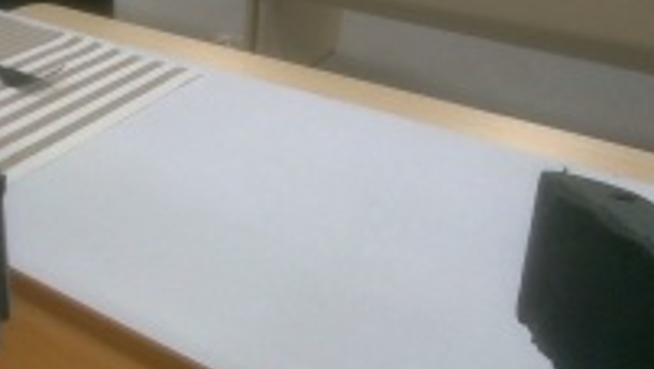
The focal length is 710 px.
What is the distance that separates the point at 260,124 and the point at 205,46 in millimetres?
176

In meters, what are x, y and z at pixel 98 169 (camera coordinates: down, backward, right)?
(-0.009, -0.426, -0.143)

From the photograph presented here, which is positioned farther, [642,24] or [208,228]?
[642,24]

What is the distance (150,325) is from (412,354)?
0.118 meters

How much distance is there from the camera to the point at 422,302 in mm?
362

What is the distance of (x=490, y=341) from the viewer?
0.345m

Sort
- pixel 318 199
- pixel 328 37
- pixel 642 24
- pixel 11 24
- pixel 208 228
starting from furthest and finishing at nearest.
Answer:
1. pixel 328 37
2. pixel 642 24
3. pixel 11 24
4. pixel 318 199
5. pixel 208 228

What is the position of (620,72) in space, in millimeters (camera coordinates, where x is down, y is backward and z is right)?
(-288, -1939, 731)

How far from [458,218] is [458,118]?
0.170m

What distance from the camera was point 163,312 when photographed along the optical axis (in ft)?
1.069

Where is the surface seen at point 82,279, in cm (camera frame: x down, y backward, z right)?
(4.8, -33.5, -12.1)

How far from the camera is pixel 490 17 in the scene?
1.763 metres

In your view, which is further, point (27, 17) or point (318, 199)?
point (27, 17)

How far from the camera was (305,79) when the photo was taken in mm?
609

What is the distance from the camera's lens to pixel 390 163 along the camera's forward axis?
0.481 m

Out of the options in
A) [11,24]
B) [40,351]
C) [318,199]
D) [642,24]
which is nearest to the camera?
[40,351]

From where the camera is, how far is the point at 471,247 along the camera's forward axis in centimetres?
40.9

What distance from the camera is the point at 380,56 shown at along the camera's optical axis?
81.15 inches

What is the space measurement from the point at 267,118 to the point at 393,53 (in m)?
1.579

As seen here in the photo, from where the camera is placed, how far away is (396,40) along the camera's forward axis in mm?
2029

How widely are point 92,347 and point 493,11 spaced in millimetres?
1615

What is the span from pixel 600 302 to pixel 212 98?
46.5 centimetres
